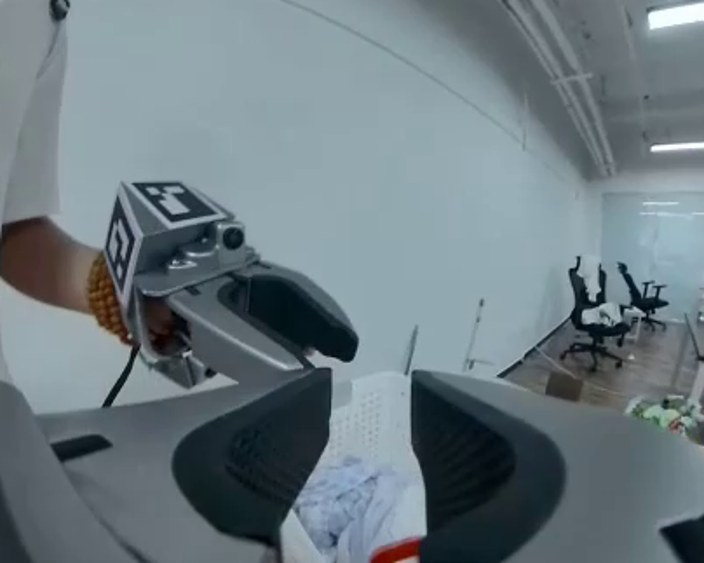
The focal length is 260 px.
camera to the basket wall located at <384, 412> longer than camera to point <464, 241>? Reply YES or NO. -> NO.
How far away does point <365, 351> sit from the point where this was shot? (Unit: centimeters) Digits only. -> 114.6
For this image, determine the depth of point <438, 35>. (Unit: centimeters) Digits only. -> 105.2
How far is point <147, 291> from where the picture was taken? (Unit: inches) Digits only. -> 5.3
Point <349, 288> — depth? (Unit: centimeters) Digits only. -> 104.2
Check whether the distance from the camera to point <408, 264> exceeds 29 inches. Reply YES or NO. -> YES.
